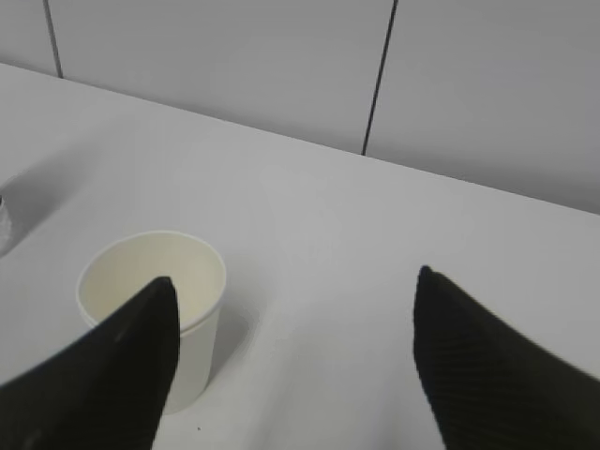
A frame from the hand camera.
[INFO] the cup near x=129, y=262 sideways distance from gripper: 9 centimetres left
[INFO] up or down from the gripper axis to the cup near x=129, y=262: down
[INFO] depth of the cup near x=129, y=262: 26 centimetres
